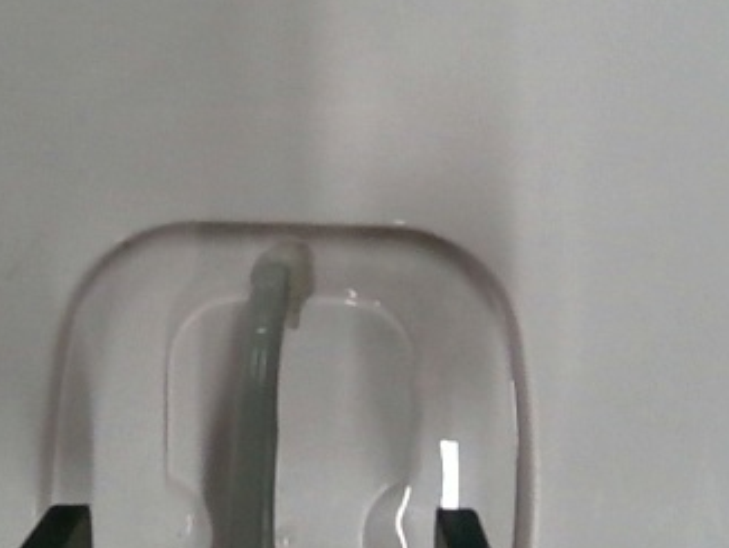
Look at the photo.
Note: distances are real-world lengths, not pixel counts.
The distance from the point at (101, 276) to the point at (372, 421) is 6.1 cm.
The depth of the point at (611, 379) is 17.7 cm.
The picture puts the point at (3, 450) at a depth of 16.8 cm.
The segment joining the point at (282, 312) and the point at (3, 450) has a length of 6.2 cm.
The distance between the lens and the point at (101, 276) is 16.5 cm.
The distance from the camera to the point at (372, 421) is 17.6 cm.
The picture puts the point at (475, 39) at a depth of 16.3 cm.
